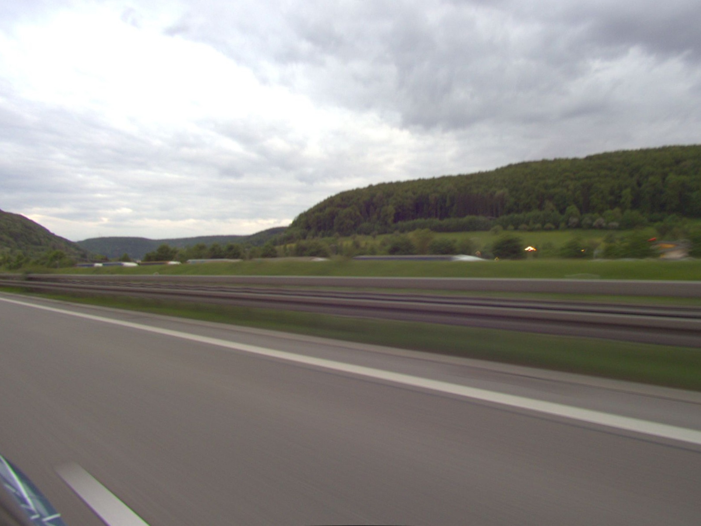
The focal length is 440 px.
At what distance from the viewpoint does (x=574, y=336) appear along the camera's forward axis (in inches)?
221

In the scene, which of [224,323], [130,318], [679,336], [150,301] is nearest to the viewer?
[679,336]

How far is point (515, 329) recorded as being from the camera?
6158 mm

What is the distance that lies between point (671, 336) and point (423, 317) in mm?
3385

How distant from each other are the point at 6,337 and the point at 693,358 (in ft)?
42.1

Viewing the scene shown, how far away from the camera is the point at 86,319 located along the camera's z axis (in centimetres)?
1355

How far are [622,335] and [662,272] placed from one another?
22.4 metres

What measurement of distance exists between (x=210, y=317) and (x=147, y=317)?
288 cm

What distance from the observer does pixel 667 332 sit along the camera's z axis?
16.3 feet

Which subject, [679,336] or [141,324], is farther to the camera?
[141,324]

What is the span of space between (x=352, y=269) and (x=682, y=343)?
33703mm

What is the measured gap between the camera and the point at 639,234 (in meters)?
64.4

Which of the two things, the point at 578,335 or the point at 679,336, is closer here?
the point at 679,336

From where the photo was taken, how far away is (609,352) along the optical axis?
5829mm

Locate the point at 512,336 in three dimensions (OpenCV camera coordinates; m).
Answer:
(2.74, 1.21, 7.30)

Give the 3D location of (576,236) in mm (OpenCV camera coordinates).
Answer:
(36842, -4288, 70113)

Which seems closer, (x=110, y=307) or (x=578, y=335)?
(x=578, y=335)

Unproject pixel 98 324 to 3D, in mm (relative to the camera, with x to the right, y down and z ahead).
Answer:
(-6997, 1662, 12374)

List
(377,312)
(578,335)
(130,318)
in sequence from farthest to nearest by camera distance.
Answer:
(130,318)
(377,312)
(578,335)

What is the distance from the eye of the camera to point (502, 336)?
23.1 ft

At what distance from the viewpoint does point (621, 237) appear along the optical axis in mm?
66067

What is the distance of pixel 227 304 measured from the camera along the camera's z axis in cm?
1129

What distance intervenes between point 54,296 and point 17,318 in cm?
966
